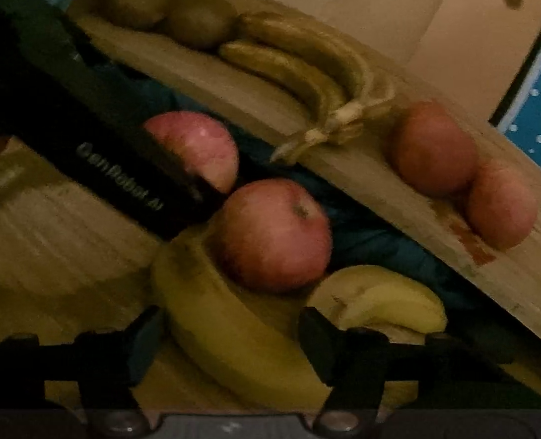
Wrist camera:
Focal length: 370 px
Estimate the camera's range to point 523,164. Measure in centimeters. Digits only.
26.6
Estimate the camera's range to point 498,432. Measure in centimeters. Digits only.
4.6
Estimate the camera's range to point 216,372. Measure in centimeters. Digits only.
14.9
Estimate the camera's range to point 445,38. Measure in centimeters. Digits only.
26.3
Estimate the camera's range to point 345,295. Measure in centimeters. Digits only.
20.3
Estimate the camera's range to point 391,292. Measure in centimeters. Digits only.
22.2
